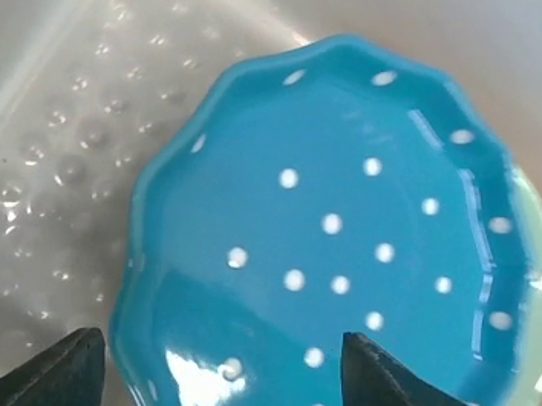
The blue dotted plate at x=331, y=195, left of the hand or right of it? right
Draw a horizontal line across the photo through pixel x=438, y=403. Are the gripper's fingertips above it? yes
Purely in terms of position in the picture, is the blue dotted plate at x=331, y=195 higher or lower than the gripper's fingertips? higher
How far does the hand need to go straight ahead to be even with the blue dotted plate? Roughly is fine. 89 mm
